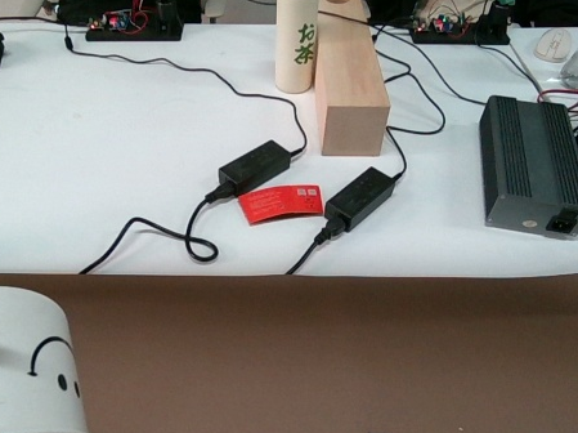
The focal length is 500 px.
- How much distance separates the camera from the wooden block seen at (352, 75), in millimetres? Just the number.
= 780
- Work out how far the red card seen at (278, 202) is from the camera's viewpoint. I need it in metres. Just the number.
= 0.712
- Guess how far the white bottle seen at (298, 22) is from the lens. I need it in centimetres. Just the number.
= 81.5
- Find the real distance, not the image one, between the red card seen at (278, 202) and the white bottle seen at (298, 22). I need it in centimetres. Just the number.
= 32.7
